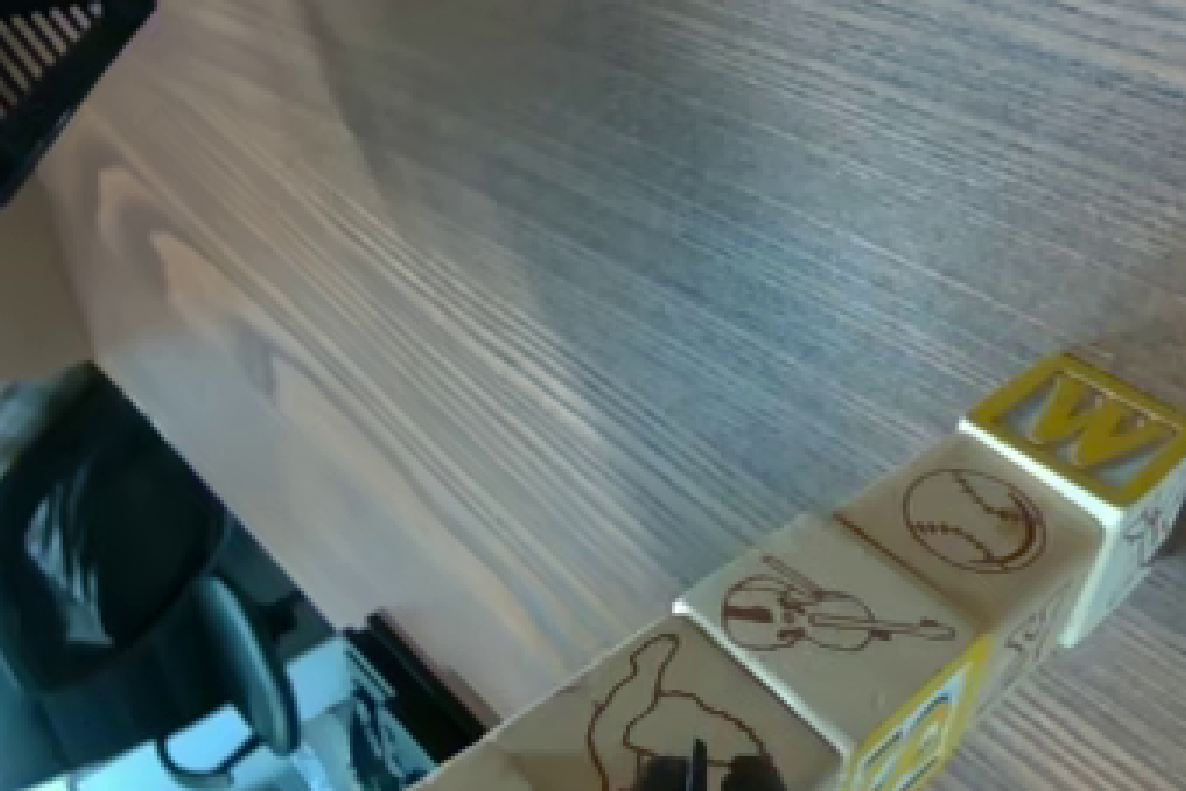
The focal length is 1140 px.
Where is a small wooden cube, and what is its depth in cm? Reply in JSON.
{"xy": [855, 642], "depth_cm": 14.2}
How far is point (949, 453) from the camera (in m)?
0.17
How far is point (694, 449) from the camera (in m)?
0.29
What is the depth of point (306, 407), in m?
0.49
